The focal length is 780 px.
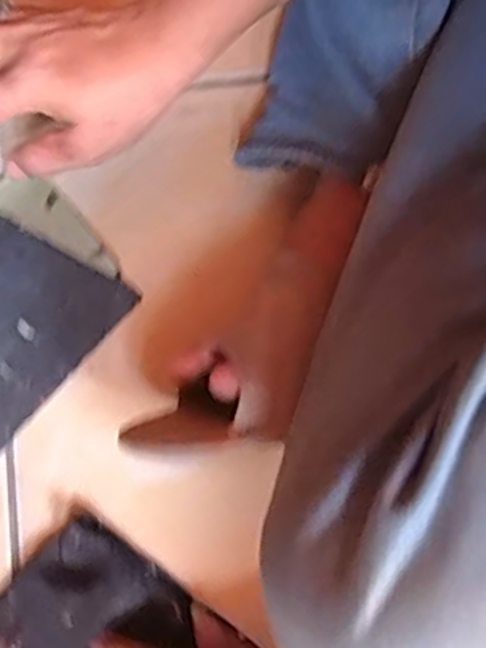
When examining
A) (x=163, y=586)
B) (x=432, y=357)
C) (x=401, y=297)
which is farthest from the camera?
(x=163, y=586)

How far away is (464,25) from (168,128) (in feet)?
0.60

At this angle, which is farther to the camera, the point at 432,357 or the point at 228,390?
the point at 228,390

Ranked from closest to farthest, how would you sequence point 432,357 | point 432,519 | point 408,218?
point 432,519
point 432,357
point 408,218

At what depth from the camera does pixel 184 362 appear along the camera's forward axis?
398mm

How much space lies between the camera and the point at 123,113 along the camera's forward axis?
419 millimetres

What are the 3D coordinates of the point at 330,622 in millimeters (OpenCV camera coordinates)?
(27, 92, 235)

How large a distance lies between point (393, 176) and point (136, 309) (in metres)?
0.17

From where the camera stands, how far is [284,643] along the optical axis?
0.824 ft

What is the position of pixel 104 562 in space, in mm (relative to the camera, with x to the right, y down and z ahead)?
(-76, 132, 415)

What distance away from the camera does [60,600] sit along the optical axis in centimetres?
40.4

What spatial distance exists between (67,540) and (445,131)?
290mm

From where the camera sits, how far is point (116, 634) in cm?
40.5

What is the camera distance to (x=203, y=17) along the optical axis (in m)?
0.41

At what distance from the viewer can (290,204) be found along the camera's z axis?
1.576ft

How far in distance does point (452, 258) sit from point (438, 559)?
0.14m

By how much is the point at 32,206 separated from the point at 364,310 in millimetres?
250

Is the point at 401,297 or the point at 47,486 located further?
the point at 47,486

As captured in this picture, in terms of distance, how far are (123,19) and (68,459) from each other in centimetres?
23.8

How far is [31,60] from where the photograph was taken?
15.79 inches

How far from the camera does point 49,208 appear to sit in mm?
486

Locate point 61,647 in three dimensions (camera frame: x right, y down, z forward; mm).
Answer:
(-98, 176, 403)

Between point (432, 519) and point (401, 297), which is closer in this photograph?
point (432, 519)
